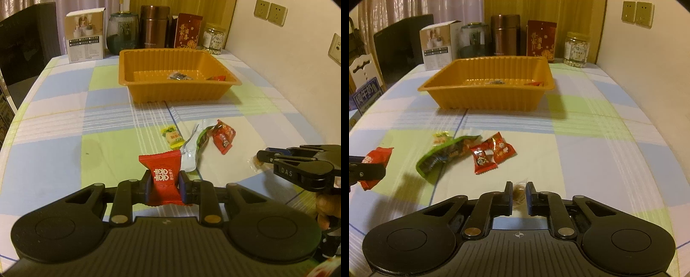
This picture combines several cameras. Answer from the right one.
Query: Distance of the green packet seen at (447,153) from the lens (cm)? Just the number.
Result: 20.4
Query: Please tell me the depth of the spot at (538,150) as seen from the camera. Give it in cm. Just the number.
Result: 24.0
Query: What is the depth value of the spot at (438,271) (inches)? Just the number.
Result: 1.3
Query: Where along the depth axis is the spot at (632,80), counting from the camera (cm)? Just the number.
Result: 38.6
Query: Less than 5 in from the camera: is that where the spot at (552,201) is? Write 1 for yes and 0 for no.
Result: 1
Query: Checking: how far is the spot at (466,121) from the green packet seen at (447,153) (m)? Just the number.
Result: 0.102
